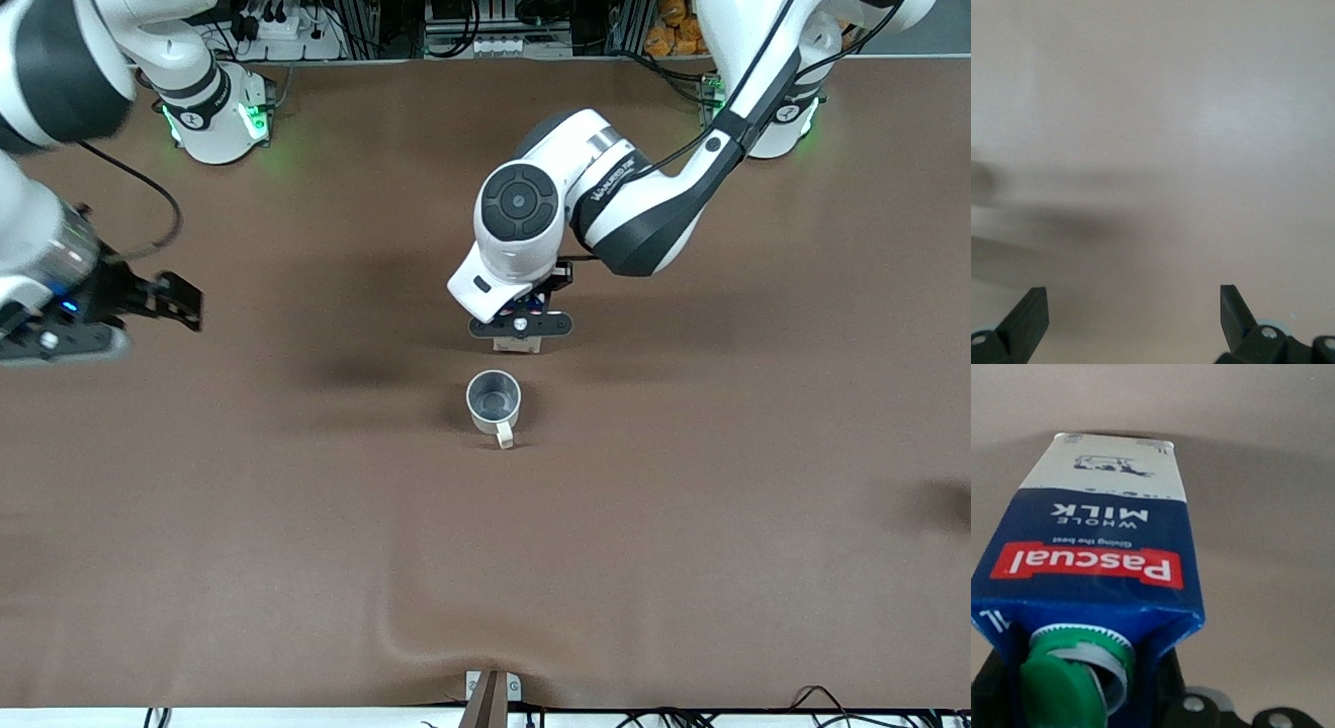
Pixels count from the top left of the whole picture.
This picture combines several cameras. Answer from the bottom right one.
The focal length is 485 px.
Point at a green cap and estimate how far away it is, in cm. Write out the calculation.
Pixel: (1065, 702)
Edges: (1020, 684), (1109, 715)
Size in the image = sqrt((1109 - 1020)^2 + (715 - 684)^2) = 94 px
Real size ≈ 2.5 cm
Depth = focal length * real size / size in the image = 485 * 2.5 / 94 = 12.9 cm
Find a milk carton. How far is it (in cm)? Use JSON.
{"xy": [1087, 566], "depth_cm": 14.0}
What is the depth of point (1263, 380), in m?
0.310
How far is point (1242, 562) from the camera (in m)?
0.362
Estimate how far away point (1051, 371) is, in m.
0.314
